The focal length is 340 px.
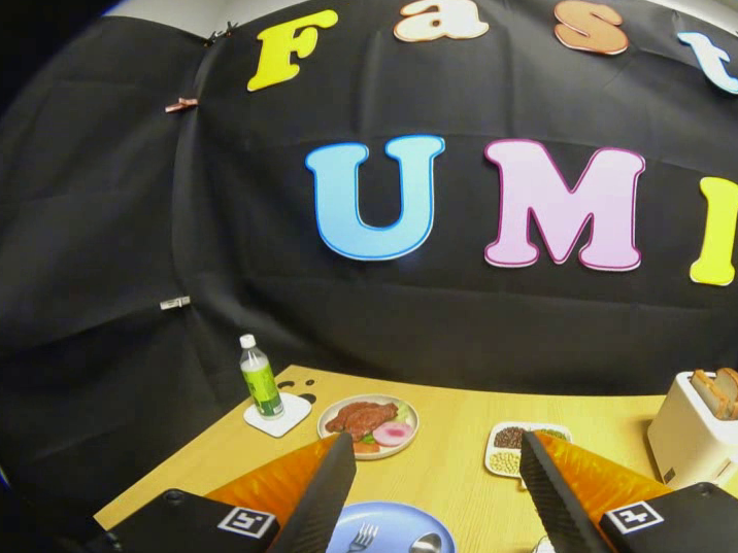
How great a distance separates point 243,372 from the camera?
25.46 inches

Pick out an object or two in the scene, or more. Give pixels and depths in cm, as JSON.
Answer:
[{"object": "green bottle", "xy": [259, 380], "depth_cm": 64.4}, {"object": "silver fork", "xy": [356, 546], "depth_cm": 30.9}, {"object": "blue plate", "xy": [421, 529], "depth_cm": 33.0}, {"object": "white toaster", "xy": [706, 427], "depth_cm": 22.6}]

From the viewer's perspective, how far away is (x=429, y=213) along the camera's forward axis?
72.7 centimetres

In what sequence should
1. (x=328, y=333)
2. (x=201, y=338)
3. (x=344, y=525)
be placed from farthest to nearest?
(x=201, y=338) > (x=328, y=333) > (x=344, y=525)

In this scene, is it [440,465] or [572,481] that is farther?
[440,465]

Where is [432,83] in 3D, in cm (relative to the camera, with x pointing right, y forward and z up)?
(11.4, 64.9, 51.2)

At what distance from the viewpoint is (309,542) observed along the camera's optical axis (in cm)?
7.0

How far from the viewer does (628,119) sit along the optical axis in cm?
50.4

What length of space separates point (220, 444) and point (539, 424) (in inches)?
25.92

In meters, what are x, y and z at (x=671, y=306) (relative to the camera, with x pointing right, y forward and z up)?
(0.701, 0.557, -0.063)

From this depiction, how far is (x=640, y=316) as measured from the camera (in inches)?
23.39

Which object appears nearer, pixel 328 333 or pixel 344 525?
pixel 344 525

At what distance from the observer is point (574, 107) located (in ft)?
1.799

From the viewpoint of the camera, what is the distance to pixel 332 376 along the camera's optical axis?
2.908ft

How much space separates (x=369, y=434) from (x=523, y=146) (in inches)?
29.12

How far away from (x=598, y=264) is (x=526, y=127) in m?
0.382

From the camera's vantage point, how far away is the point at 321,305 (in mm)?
887

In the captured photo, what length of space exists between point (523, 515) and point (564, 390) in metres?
0.480
